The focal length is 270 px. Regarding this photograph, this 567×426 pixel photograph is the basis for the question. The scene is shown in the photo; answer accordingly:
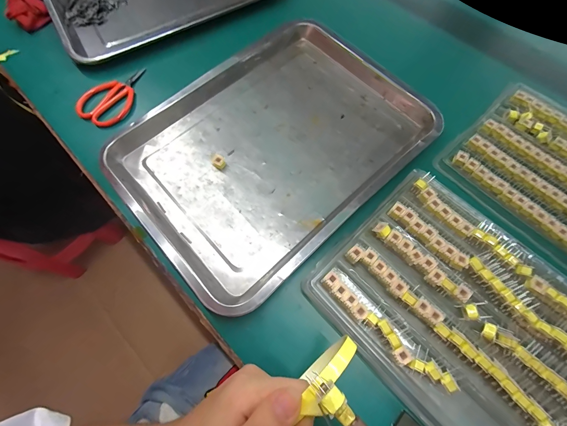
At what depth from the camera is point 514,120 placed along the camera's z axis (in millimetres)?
371

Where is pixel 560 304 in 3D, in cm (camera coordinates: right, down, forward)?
(27.6, 9.1, 26.5)

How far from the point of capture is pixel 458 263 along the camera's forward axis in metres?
0.279

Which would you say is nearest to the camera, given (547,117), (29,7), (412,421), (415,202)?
(412,421)

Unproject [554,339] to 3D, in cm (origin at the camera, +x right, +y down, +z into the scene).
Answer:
(26.0, 12.1, 25.5)

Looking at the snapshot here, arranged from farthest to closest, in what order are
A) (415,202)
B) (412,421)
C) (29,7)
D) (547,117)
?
1. (29,7)
2. (547,117)
3. (415,202)
4. (412,421)

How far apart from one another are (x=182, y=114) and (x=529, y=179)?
0.458 metres

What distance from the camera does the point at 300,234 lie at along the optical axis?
314mm

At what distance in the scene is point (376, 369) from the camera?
0.261 meters

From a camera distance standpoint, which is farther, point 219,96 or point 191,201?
point 219,96

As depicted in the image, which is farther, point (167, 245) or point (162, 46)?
point (162, 46)

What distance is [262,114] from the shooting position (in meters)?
0.383

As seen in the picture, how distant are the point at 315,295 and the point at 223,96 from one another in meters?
0.306

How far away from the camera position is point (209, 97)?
38.7 centimetres

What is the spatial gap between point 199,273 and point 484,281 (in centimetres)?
29.8

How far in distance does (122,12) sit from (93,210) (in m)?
0.681

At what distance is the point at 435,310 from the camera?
0.262 metres

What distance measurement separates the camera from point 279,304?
293 millimetres

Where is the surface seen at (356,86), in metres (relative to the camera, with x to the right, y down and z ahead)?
(0.111, -0.191, 0.402)

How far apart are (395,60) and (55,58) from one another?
0.738 metres

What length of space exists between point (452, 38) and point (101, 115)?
29.78 inches

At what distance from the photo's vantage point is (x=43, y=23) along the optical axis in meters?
0.439

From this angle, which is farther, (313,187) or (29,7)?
(29,7)
